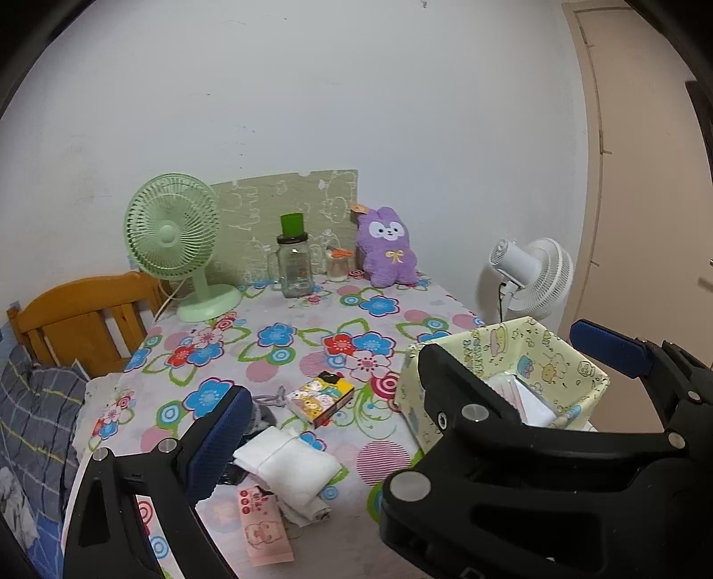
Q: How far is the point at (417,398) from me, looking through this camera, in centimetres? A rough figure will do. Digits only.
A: 25
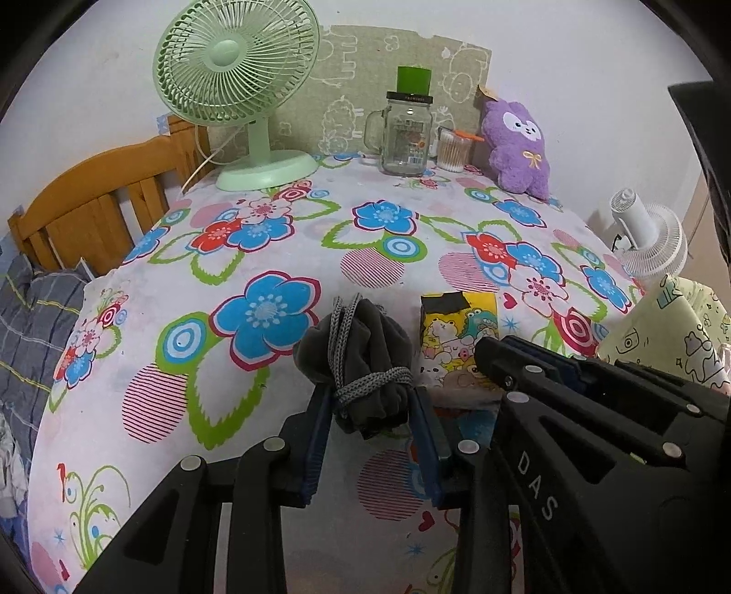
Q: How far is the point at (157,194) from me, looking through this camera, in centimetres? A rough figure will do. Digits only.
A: 45
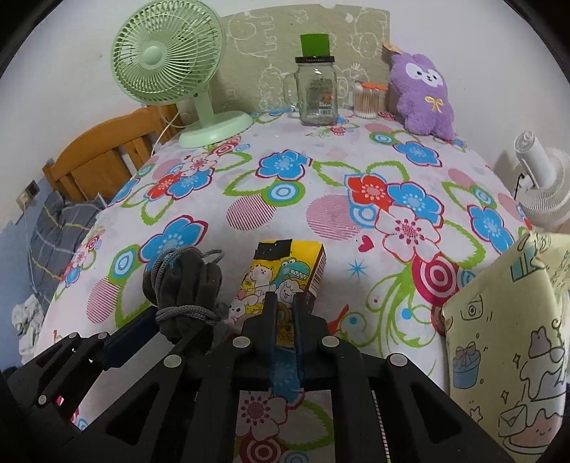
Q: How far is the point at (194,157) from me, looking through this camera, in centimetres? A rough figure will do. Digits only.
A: 35
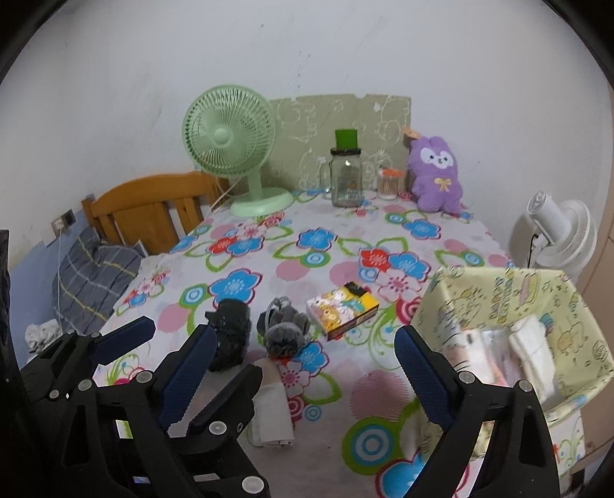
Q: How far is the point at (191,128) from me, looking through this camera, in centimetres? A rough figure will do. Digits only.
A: 41
